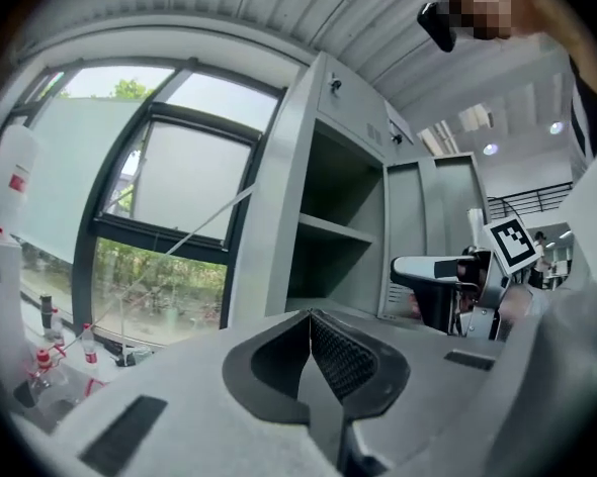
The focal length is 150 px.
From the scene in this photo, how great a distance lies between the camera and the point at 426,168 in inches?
11.87

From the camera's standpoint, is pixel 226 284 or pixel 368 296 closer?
pixel 368 296

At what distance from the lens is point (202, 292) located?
2.584 ft

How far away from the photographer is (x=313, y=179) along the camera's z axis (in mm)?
573

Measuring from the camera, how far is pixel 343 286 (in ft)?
1.53

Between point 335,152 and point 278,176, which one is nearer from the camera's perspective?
point 278,176

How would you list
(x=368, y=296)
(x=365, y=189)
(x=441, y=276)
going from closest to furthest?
1. (x=441, y=276)
2. (x=368, y=296)
3. (x=365, y=189)

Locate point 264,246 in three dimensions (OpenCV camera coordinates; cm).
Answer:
(-6.2, 1.4, 27.6)

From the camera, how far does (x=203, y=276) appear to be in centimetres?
79.9

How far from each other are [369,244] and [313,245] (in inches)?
11.77

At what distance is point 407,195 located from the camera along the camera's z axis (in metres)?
0.34

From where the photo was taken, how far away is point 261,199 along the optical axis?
453 millimetres

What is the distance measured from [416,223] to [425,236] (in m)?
0.04

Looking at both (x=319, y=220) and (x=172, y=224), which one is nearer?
(x=319, y=220)

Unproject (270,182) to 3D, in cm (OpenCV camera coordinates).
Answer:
(-7.3, -14.5, 38.0)

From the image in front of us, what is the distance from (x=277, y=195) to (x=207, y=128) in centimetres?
103.3

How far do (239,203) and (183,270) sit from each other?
50.1cm

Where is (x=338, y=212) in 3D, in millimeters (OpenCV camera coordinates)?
(153, -99, 570)

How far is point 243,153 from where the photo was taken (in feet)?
3.10

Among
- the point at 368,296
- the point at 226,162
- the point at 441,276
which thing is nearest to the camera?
the point at 441,276

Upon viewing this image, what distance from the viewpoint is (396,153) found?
438 mm

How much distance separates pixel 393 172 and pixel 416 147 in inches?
17.87

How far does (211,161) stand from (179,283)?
0.77m
